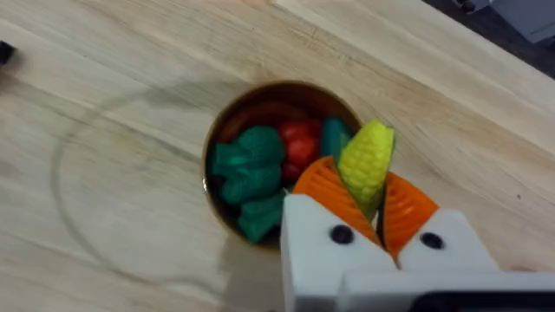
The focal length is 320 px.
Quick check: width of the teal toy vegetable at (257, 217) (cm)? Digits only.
2.7
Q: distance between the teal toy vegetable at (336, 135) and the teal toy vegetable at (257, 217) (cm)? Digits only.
9.4
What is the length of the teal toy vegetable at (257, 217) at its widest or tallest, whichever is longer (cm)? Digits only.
4.8
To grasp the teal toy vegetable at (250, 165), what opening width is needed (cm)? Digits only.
5.2
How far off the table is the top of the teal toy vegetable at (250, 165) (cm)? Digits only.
10.5
